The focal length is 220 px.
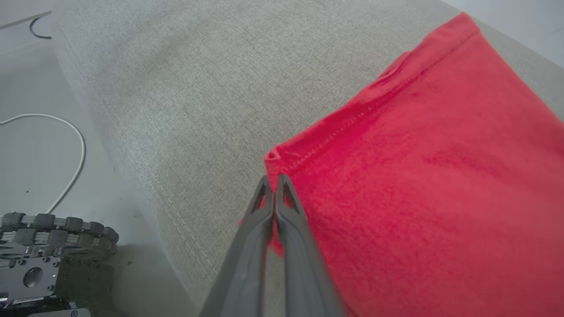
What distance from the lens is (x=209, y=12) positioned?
0.219m

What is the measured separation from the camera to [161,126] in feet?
0.571

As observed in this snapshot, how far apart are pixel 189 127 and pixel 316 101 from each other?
3.92 inches

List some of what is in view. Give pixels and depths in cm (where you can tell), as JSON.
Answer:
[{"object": "folded red shirt", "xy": [419, 176], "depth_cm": 12.2}, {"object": "white cable", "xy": [83, 154]}, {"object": "grey woven bench", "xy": [176, 88], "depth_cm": 18.2}]

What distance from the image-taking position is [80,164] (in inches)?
22.87

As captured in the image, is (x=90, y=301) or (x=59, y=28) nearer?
(x=59, y=28)

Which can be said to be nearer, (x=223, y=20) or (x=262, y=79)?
(x=262, y=79)

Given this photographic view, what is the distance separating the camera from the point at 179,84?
0.183 m

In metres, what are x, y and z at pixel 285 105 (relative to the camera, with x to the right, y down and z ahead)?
(0.003, -0.053, 0.164)

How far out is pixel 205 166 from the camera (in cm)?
15.5

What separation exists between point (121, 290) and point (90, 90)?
0.421 m

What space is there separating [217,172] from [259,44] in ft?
0.409

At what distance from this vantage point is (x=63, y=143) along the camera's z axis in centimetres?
61.7

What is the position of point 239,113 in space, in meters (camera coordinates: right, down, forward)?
(-0.032, -0.047, 0.164)

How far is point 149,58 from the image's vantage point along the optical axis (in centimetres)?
20.1

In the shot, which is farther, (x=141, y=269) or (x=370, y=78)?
(x=141, y=269)

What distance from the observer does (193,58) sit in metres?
0.192
